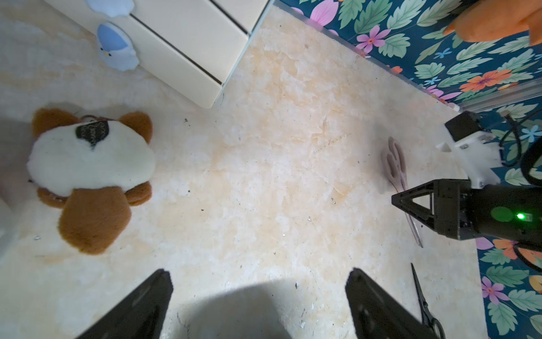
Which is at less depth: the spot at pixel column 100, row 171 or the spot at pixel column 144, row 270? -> The spot at pixel column 100, row 171
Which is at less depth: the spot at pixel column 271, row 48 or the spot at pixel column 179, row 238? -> The spot at pixel column 179, row 238
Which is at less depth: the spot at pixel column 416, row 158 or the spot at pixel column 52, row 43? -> The spot at pixel column 52, row 43
